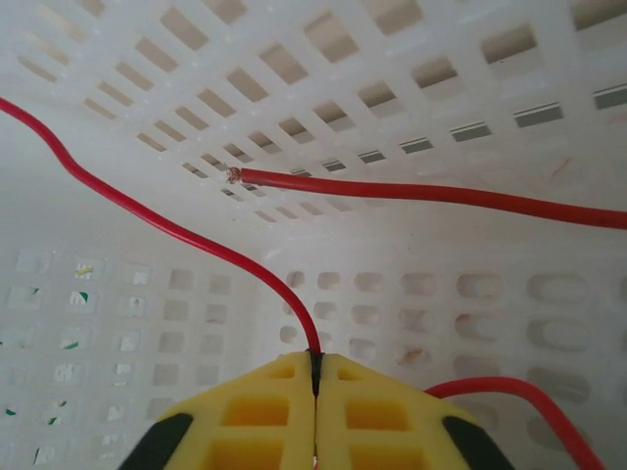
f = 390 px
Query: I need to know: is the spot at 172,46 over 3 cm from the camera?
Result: yes
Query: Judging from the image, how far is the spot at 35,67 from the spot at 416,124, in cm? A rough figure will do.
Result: roughly 8 cm
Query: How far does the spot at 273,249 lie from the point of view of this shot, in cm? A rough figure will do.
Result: roughly 13 cm
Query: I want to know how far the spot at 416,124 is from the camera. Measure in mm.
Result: roughly 69 mm
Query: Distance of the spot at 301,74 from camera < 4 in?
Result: yes
